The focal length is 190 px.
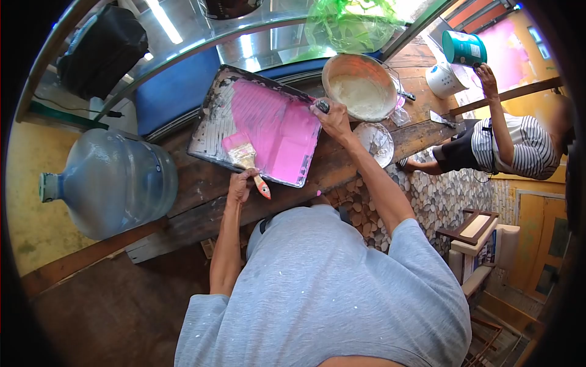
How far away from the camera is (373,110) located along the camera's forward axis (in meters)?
0.55

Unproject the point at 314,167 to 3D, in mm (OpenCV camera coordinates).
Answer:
(69, -68, 636)

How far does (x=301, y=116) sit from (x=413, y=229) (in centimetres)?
46.4

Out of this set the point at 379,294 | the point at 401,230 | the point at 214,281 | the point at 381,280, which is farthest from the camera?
the point at 214,281

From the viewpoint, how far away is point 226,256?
38.3 cm

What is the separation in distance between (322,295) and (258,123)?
0.48 meters

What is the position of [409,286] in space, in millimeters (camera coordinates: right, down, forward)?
(167, 143, 207)

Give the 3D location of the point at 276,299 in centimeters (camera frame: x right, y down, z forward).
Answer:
(-2.4, 15.1, 22.3)

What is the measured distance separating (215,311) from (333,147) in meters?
0.59

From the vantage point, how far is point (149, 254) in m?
0.58

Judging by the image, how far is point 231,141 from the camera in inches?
19.26

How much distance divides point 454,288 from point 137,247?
3.233 feet

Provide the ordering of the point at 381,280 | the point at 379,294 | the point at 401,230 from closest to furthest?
the point at 379,294 < the point at 381,280 < the point at 401,230

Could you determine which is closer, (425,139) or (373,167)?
(373,167)

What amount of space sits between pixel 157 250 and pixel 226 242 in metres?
0.46

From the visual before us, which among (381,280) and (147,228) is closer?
(381,280)

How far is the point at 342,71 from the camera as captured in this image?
1.788ft

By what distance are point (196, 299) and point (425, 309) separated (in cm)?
36.3

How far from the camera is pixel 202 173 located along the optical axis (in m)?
0.58

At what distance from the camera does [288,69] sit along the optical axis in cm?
57.2

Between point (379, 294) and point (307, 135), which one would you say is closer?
point (379, 294)

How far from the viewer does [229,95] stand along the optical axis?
1.574 ft

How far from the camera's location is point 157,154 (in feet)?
1.49
